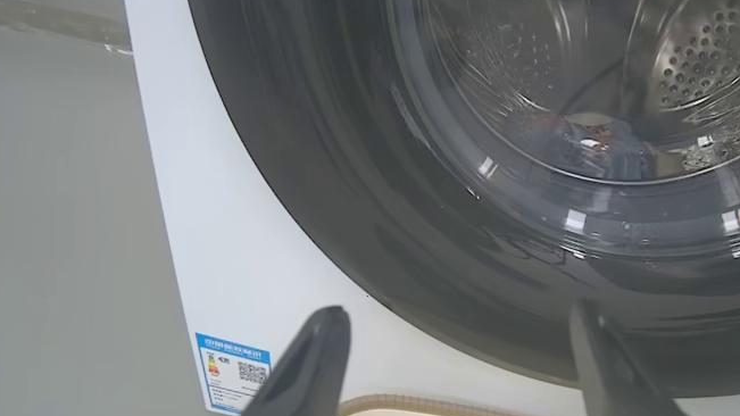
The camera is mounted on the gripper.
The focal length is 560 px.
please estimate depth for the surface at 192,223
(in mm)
415 millimeters
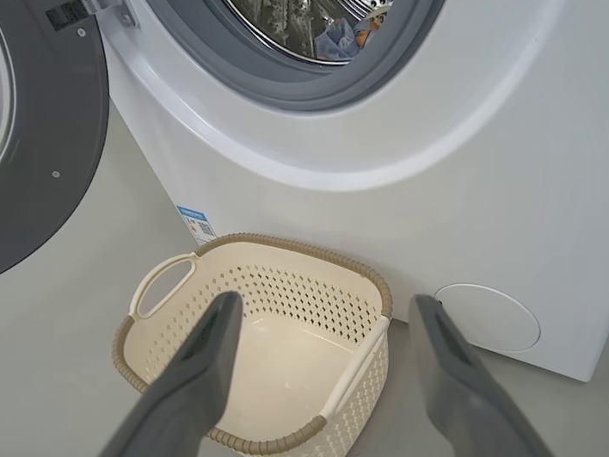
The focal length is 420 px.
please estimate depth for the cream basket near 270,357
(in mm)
540 millimeters
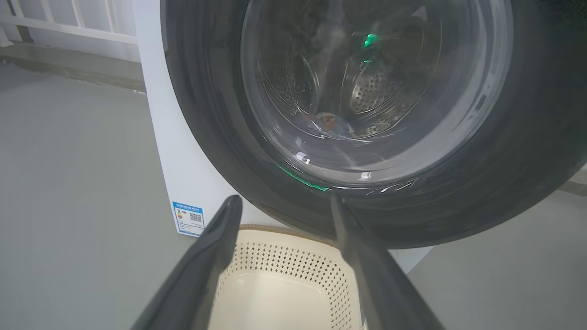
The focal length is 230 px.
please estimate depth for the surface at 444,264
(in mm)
612 millimeters
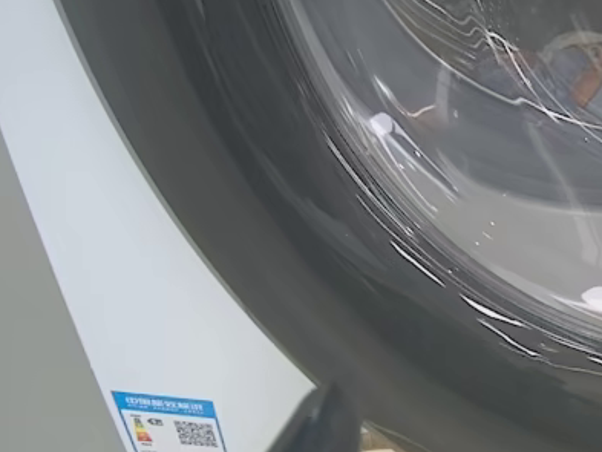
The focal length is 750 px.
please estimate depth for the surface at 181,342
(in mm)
471 millimeters
